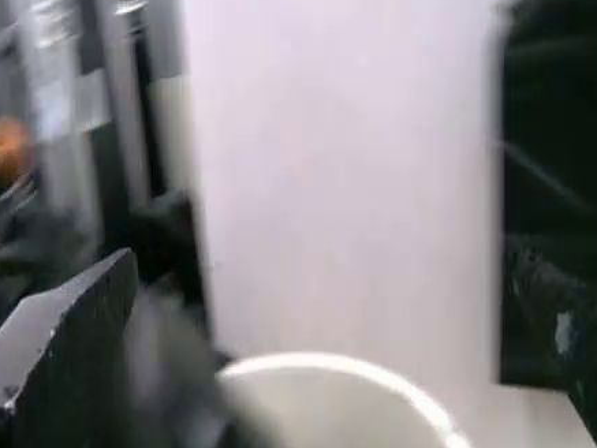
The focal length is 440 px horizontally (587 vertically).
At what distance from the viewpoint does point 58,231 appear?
3.215 feet

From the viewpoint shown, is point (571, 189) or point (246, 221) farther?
point (246, 221)

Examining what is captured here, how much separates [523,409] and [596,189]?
0.665ft

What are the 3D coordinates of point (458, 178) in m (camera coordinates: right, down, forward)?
(0.174, -0.037, 0.498)

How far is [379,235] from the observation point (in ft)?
1.928

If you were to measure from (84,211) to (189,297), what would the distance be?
1.371 feet

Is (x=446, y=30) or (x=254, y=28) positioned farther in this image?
(x=254, y=28)

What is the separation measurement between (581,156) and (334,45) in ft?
1.030

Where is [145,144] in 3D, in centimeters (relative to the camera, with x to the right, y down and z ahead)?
(-43.4, -16.8, 124.3)

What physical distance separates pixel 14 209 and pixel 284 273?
61.6 cm

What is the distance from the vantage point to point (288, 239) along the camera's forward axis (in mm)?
719

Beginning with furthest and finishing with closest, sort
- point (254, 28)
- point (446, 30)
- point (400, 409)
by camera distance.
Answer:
point (254, 28)
point (446, 30)
point (400, 409)

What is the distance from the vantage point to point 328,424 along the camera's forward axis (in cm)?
36.1

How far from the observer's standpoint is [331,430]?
1.182 feet

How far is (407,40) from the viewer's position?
51.7 centimetres

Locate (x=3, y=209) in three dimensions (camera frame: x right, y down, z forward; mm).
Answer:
(-611, -22, 884)

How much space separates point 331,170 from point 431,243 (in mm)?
165

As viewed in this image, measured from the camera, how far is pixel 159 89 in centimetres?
126.8

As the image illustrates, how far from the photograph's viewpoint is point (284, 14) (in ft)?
2.131

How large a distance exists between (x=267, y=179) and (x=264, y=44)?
0.158 m

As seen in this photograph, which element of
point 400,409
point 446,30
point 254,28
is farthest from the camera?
point 254,28

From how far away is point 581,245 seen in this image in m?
0.392
